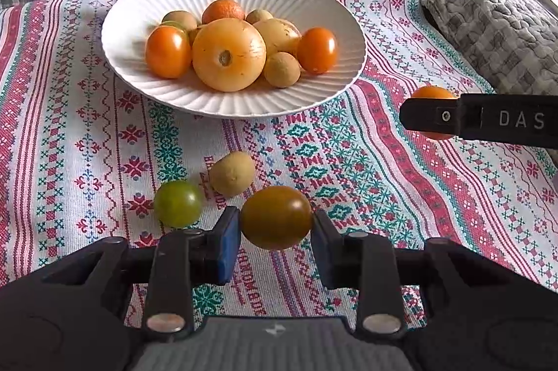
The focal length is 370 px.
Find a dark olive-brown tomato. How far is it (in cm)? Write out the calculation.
Position in the image: (276, 217)
Edge pixels: (264, 188), (287, 248)
Apparent size = √((287 - 264)² + (248 - 188)²) = 64 px
Real size ≈ 2.7 cm
Depth = focal length × real size / apparent size = 370 × 2.7 / 64 = 15.6 cm
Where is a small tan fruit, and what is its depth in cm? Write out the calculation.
Position in the image: (232, 173)
Edge pixels: (211, 189), (253, 161)
Apparent size = √((253 - 211)² + (189 - 161)²) = 50 px
Real size ≈ 3.0 cm
Depth = focal length × real size / apparent size = 370 × 3.0 / 50 = 22.2 cm
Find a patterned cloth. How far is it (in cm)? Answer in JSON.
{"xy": [40, 116], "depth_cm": 23.0}
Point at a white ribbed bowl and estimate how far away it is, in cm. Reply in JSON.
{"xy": [335, 7], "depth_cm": 32.1}
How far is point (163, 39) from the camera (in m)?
0.23
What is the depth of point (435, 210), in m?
0.23
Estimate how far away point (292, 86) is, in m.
0.26
